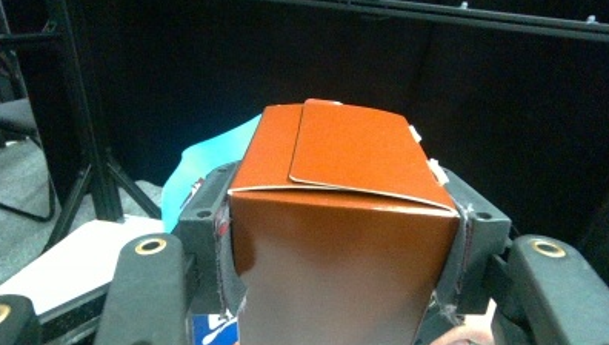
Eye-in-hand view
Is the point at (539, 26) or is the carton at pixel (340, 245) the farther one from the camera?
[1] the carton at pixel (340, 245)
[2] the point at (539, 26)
[2] the point at (539, 26)
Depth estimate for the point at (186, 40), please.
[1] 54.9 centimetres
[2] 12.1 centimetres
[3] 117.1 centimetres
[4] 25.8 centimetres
[3] 117.1 centimetres
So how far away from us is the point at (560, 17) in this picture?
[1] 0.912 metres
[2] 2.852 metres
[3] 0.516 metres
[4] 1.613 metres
[1] 0.912 metres
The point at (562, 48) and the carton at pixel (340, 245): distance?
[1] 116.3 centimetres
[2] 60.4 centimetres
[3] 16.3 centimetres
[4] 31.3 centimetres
[1] 116.3 centimetres
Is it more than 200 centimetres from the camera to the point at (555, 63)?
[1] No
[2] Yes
[1] No
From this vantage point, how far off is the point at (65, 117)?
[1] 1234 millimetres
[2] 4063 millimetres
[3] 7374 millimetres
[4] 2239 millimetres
[1] 1234 millimetres
